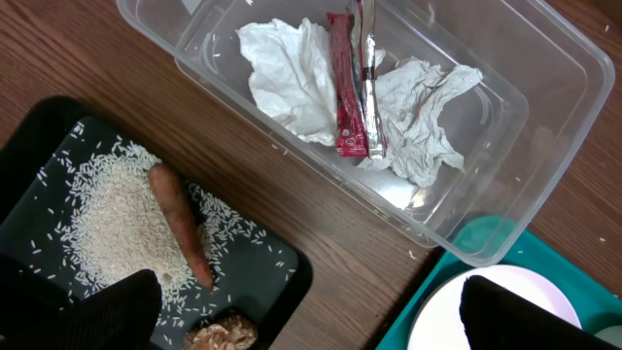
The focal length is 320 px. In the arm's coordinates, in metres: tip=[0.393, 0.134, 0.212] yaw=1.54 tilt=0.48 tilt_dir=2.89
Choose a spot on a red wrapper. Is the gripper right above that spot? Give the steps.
Red wrapper: at (351, 145)
Where the gripper would land: (286, 212)
Gap right in the picture ≈ 0.053 m
Gap up in the picture ≈ 0.063 m
Picture right, in the arm's axes = (cos(yaw), sin(yaw)) = (cos(1.54), sin(1.54)) = (0.031, 1.000)
Picture up, in the arm's axes = (-sin(yaw), cos(yaw)) = (-1.000, 0.031)
Move = gap right × picture right + gap up × picture up = 0.053 × (0.031, 1.000) + 0.063 × (-1.000, 0.031) = (-0.061, 0.055) m
Goal = tip + move = (0.393, 0.134) + (-0.061, 0.055) = (0.332, 0.189) m
Length of the move = √((-0.061)² + 0.055²) = 0.082 m
Lined up (within 0.02 m)? 0.082 ≥ 0.02, so no
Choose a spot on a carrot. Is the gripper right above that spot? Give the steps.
Carrot: at (165, 183)
Where the gripper would land: (286, 212)
Gap right in the picture ≈ -0.105 m
Gap up in the picture ≈ 0.028 m
Picture right, in the arm's axes = (cos(yaw), sin(yaw)) = (cos(1.54), sin(1.54)) = (0.031, 1.000)
Picture up, in the arm's axes = (-sin(yaw), cos(yaw)) = (-1.000, 0.031)
Move = gap right × picture right + gap up × picture up = -0.105 × (0.031, 1.000) + 0.028 × (-1.000, 0.031) = (-0.031, -0.104) m
Goal = tip + move = (0.393, 0.134) + (-0.031, -0.104) = (0.362, 0.030) m
Length of the move = √((-0.031)² + (-0.104)²) = 0.109 m
Lined up (within 0.02 m)? 0.109 ≥ 0.02, so no
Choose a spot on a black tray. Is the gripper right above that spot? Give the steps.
Black tray: at (266, 297)
Where the gripper would land: (286, 212)
Gap right in the picture ≈ -0.017 m
Gap up in the picture ≈ -0.083 m
Picture right, in the arm's axes = (cos(yaw), sin(yaw)) = (cos(1.54), sin(1.54)) = (0.031, 1.000)
Picture up, in the arm's axes = (-sin(yaw), cos(yaw)) = (-1.000, 0.031)
Move = gap right × picture right + gap up × picture up = -0.017 × (0.031, 1.000) + (-0.083) × (-1.000, 0.031) = (0.082, -0.020) m
Goal = tip + move = (0.393, 0.134) + (0.082, -0.020) = (0.475, 0.114) m
Length of the move = √(0.082² + (-0.020)²) = 0.084 m
Lined up (within 0.02 m)? 0.084 ≥ 0.02, so no
